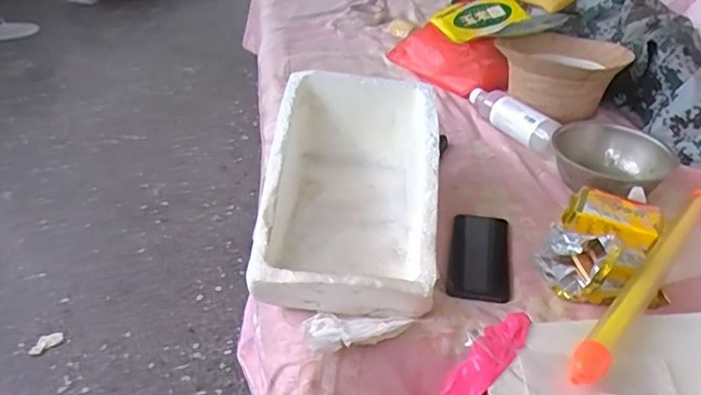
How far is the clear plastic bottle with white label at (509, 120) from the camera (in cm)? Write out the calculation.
Edge pixels: (469, 96), (551, 141)
Real size ≈ 17.2 cm
Apparent size = √((551 - 469)² + (141 - 96)²) = 94 px
Focal length ≈ 540 px
Depth = focal length · real size / apparent size = 540 · 17.2 / 94 = 98.8 cm
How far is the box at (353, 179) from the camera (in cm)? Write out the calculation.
Edge pixels: (342, 72), (342, 315)
Real size ≈ 32.1 cm
Apparent size = 315 - 72 = 243 px
Depth = focal length · real size / apparent size = 540 · 32.1 / 243 = 71.3 cm
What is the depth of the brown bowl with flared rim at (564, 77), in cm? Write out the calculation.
Edge pixels: (494, 41), (630, 63)
Real size ≈ 26.7 cm
Apparent size = √((630 - 494)² + (63 - 41)²) = 138 px
Depth = focal length · real size / apparent size = 540 · 26.7 / 138 = 104.5 cm
